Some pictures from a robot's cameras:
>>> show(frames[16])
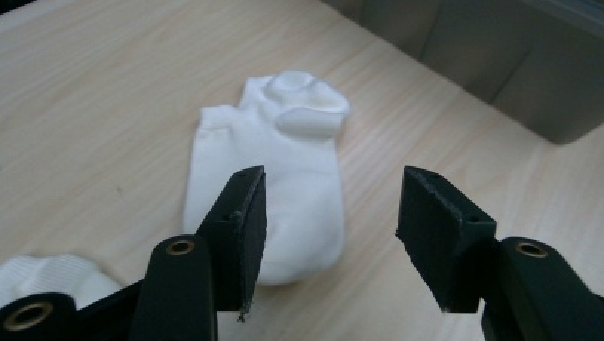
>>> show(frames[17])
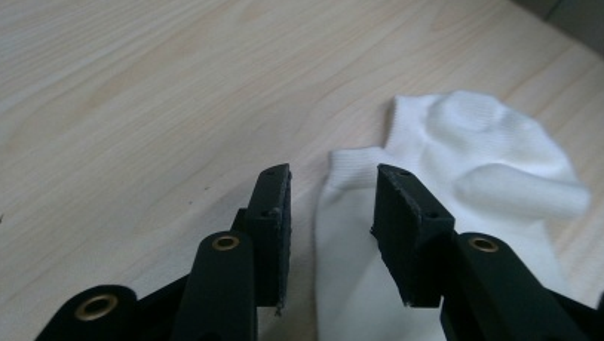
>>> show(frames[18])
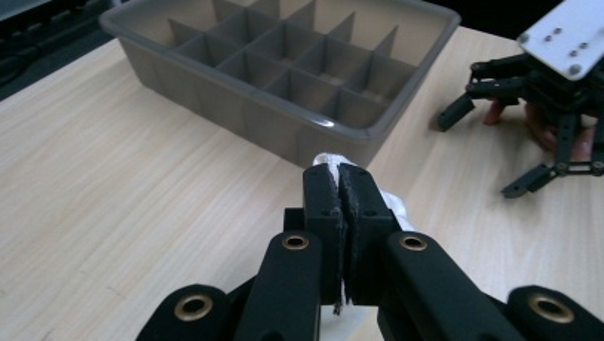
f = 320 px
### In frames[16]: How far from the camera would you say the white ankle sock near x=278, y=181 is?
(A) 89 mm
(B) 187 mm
B

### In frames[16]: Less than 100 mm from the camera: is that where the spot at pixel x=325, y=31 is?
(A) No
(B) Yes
A

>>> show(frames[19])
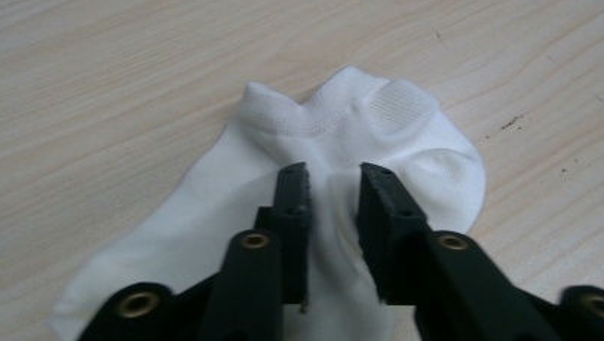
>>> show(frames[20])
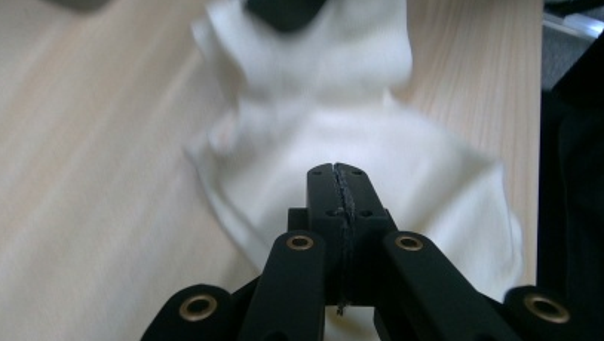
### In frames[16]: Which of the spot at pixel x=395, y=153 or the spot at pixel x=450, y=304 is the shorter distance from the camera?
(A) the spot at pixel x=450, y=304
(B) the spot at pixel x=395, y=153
A

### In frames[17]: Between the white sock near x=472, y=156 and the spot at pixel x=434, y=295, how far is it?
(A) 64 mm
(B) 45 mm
A

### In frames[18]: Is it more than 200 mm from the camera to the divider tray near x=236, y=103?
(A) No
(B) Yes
B

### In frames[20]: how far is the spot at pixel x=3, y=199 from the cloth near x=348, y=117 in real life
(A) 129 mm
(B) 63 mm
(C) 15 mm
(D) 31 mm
A

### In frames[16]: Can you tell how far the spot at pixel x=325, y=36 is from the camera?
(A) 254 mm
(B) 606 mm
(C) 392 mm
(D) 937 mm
A

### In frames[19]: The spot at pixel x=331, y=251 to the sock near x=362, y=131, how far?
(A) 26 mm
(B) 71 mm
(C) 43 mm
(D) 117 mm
C

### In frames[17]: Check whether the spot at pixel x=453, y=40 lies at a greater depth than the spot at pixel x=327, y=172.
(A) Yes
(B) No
A

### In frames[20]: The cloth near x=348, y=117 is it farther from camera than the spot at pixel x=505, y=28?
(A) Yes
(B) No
B

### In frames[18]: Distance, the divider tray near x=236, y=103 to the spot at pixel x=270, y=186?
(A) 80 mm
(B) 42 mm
A

